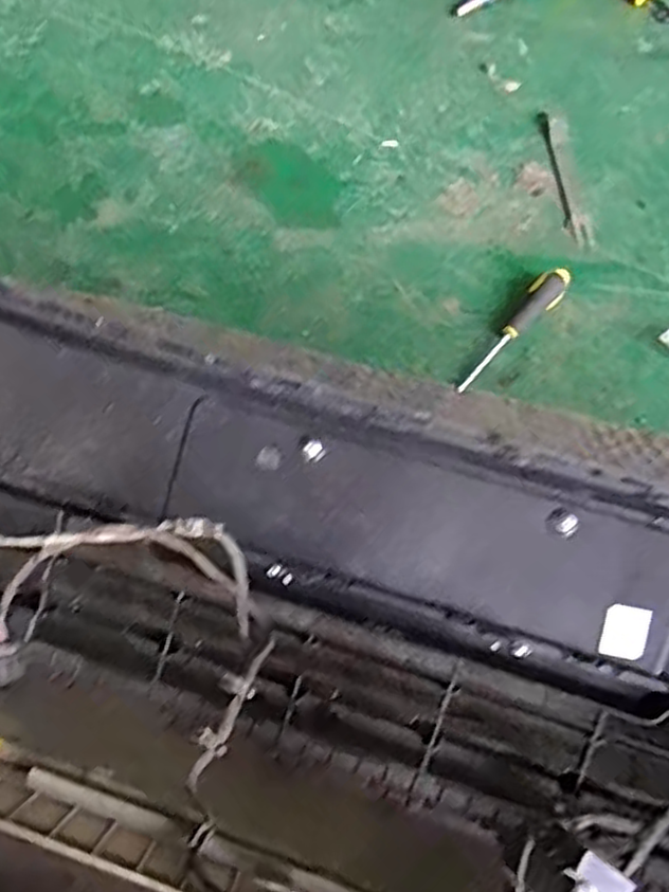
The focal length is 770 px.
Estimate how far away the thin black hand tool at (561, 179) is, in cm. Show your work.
Opposite edges: (548, 113), (581, 247)
Physical span across the view: about 18.6 cm
Apparent span = sqrt((581 - 548)^2 + (247 - 113)^2) = 138 px
Depth = focal length * physical span / apparent span = 770 * 18.6 / 138 = 103.8 cm
